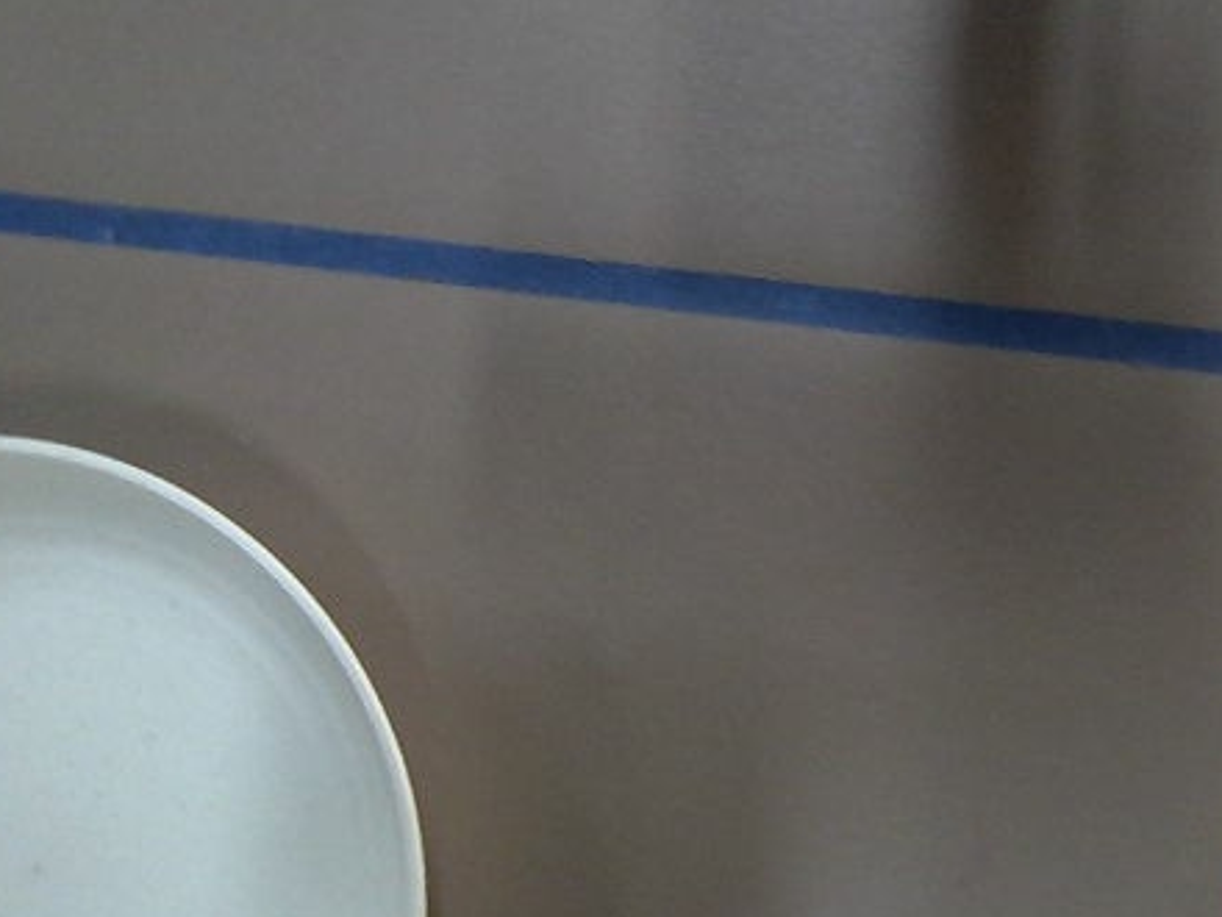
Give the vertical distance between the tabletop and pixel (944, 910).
0.0 cm
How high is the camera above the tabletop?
30.2 cm
